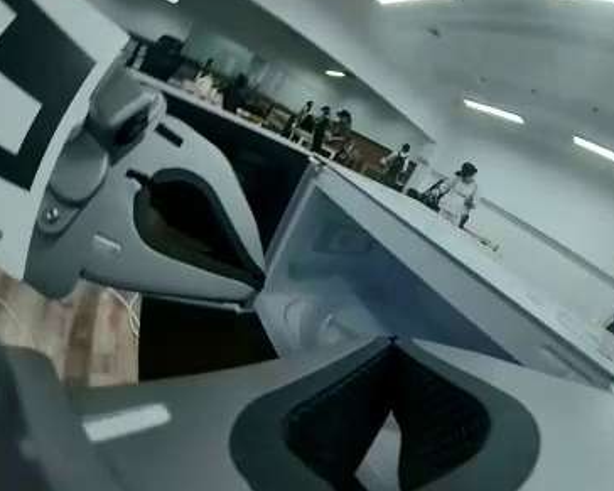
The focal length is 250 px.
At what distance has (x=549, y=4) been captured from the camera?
1.07 meters

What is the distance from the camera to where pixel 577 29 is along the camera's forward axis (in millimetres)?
1025

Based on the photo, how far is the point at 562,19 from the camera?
108.6cm

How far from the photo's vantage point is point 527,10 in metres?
1.36

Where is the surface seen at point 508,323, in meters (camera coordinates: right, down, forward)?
(0.117, 0.052, 0.120)

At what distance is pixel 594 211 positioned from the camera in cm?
236.8

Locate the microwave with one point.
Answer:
(414, 284)

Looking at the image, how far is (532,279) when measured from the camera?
10.716 ft

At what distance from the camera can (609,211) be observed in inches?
84.32

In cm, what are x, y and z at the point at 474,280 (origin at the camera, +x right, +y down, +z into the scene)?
(9.7, 2.4, 12.8)

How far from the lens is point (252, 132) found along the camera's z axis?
0.887ft
